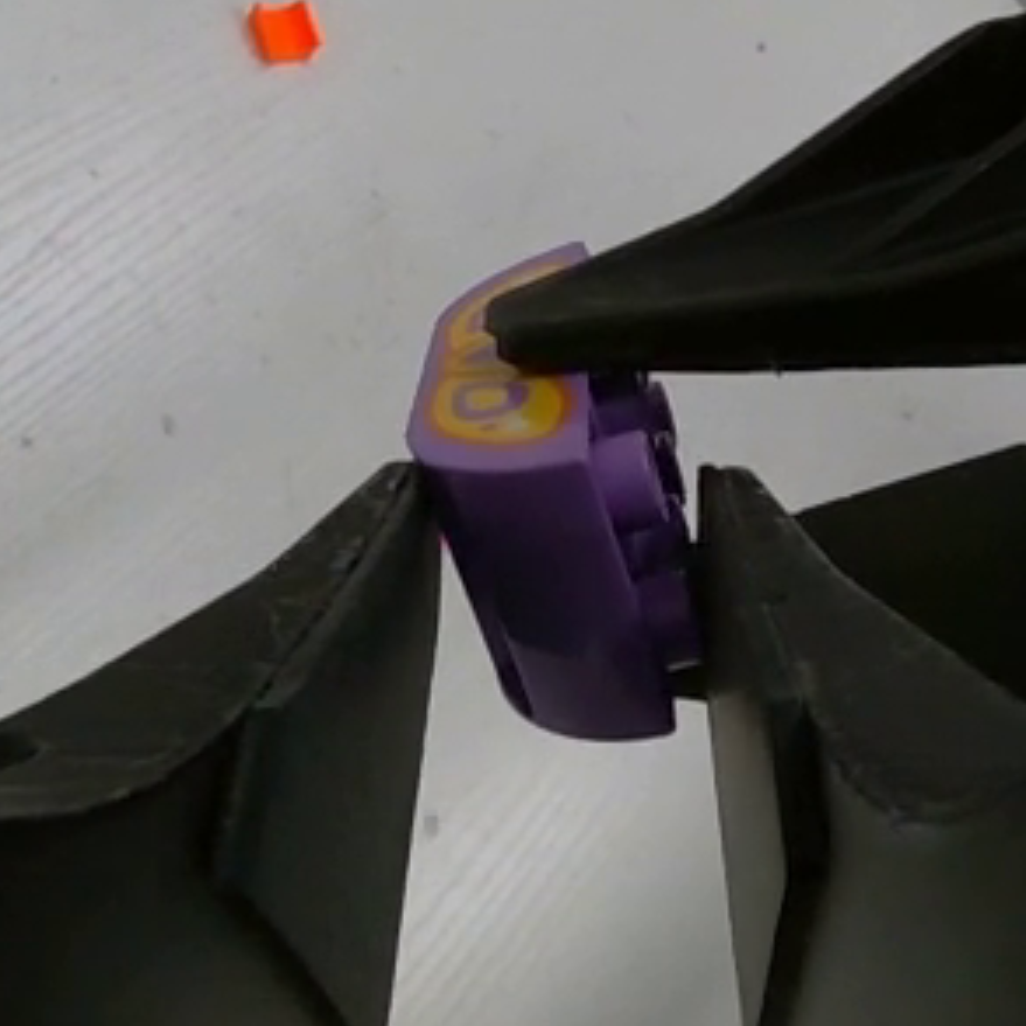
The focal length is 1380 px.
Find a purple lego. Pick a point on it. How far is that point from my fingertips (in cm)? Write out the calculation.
Where the fingertips would meet: at (561, 495), depth ≈ 14.9 cm
Purple lego: at (555, 474), depth ≈ 12.2 cm
Forward = object depth − fingertip depth = 12.2 − 14.9 = -2.7 cm
Right of the fingertips ≈ 0.0 cm
Down from the fingertips ≈ -0.5 cm
Distance = √(forward² + right² + down²) = √((-2.7)² + 0.0² + (-0.5)²) = 2.7 cm
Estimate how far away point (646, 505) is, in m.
0.128
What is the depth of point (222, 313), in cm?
37.1
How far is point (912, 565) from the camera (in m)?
0.155
